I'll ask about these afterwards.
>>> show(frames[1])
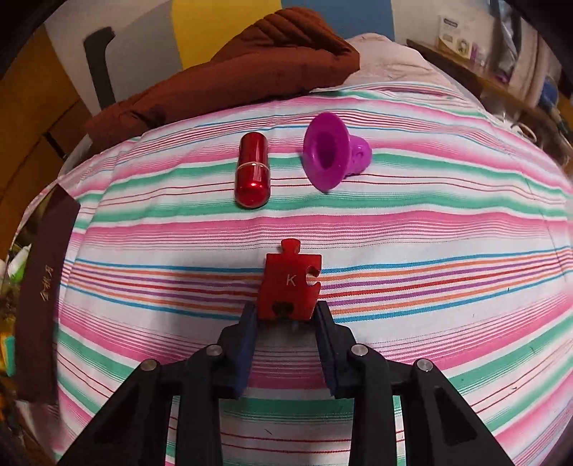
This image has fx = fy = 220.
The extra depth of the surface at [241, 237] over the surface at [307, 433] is 6.0 cm.
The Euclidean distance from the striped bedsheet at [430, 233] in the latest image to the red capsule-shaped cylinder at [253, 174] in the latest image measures 13.2 cm.
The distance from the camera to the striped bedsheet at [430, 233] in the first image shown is 13.1 cm.
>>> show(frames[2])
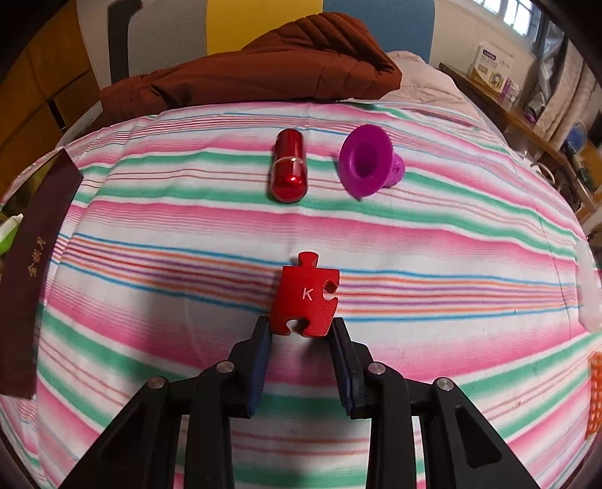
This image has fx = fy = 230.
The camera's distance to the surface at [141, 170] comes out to 17.7 cm.
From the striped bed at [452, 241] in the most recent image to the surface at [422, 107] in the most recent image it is 27.3 cm.
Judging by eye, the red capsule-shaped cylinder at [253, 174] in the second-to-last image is 14.6 cm from the camera.
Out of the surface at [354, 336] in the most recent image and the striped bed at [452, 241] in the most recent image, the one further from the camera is the striped bed at [452, 241] in the most recent image.
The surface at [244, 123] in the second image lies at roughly 21.1 cm from the camera.
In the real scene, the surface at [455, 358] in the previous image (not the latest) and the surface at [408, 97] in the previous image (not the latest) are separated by 32.1 cm, point to point.
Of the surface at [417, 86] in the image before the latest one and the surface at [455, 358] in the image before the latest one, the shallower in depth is the surface at [455, 358] in the image before the latest one.
